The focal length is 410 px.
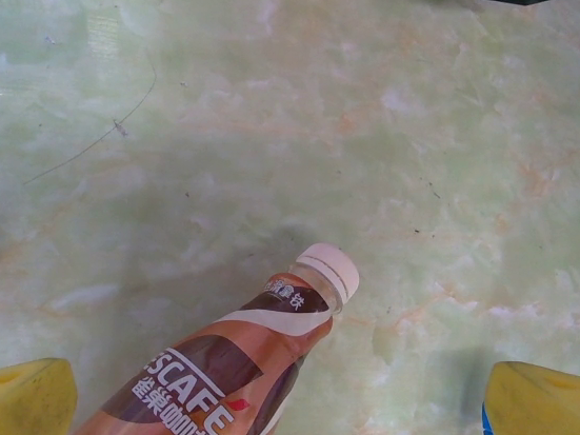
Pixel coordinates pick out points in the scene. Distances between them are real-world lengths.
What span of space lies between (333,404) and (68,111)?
204mm

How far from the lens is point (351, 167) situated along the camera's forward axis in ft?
0.83

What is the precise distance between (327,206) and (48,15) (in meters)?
0.19

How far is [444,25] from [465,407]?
26.3cm

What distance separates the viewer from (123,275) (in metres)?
0.20

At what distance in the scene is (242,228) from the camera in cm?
22.1

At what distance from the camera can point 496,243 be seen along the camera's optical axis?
26.9 cm

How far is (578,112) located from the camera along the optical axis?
330 millimetres

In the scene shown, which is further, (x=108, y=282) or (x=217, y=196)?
(x=217, y=196)

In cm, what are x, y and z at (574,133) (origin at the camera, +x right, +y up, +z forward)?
(21.6, 6.4, 32.2)

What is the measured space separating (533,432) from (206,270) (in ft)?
0.52

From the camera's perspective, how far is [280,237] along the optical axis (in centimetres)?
22.6

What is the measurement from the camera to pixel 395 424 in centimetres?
21.5

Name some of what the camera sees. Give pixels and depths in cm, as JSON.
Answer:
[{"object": "brown coffee bottle", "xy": [201, 395], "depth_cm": 14.1}]

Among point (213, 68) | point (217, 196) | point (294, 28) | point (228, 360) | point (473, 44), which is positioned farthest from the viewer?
point (473, 44)

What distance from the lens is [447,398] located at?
22.8 centimetres

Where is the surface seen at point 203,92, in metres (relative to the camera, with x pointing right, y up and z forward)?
(-0.050, 0.072, 0.238)
